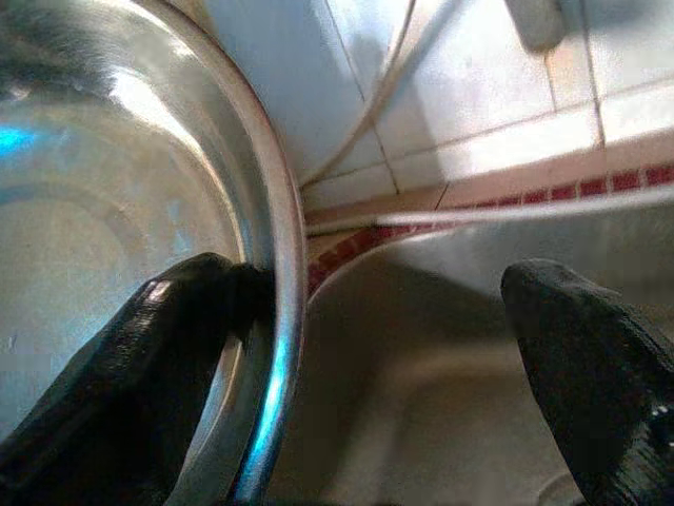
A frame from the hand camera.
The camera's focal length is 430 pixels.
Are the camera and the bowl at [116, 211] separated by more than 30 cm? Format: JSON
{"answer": false}
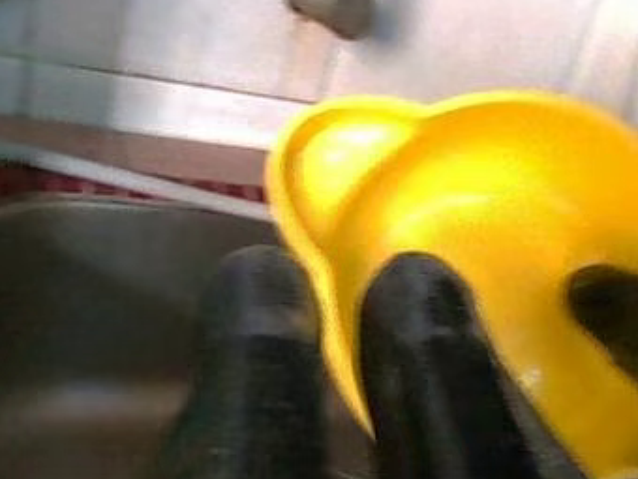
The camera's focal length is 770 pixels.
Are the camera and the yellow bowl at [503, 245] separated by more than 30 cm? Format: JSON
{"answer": false}
